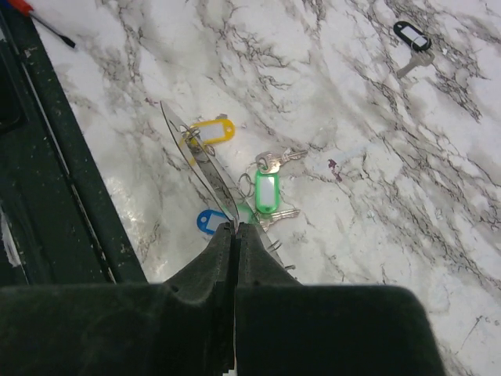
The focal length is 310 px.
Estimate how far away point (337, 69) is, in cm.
33.7
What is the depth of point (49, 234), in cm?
28.6
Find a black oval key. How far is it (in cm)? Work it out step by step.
Pixel: (411, 33)
Opposite edges: (396, 22), (427, 50)
Span in the image = √((427 − 396)² + (50 − 22)²) = 42 px
Real span ≈ 5.0 cm
Depth = focal length × real span ÷ span in the image = 310 × 5.0 ÷ 42 = 36.9 cm
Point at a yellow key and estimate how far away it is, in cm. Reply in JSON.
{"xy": [213, 130], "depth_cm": 31.5}
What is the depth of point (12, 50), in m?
0.337
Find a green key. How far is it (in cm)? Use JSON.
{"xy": [267, 191], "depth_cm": 30.0}
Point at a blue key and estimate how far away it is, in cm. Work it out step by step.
Pixel: (210, 221)
Opposite edges: (199, 229), (221, 211)
Span in the image = √((221 − 199)² + (229 − 211)²) = 28 px
Real span ≈ 2.6 cm
Depth = focal length × real span ÷ span in the image = 310 × 2.6 ÷ 28 = 28.8 cm
